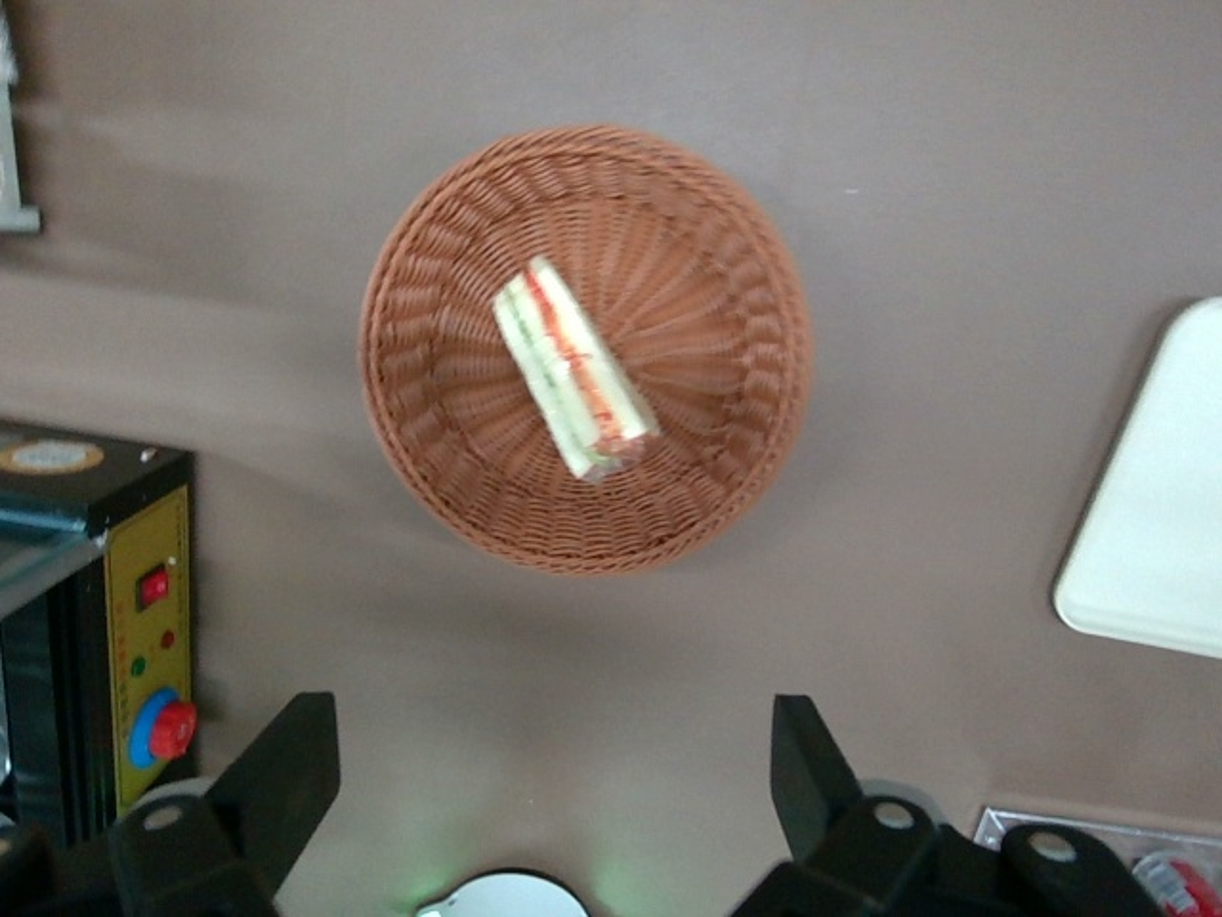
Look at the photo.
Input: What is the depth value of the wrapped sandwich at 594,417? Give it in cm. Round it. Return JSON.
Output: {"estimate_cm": 43}
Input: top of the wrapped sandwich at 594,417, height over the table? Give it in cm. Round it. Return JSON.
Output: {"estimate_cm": 13}
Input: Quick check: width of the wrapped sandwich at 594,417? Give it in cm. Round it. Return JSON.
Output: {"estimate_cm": 5}
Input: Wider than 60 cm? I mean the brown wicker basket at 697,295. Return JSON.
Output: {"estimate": false}
